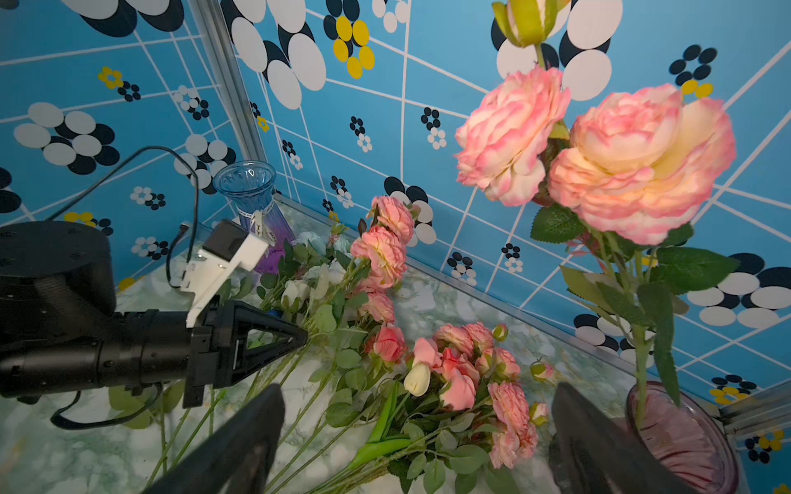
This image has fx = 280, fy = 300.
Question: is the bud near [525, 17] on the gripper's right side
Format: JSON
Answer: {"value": true}

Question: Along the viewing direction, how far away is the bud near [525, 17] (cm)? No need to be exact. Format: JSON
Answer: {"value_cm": 14}

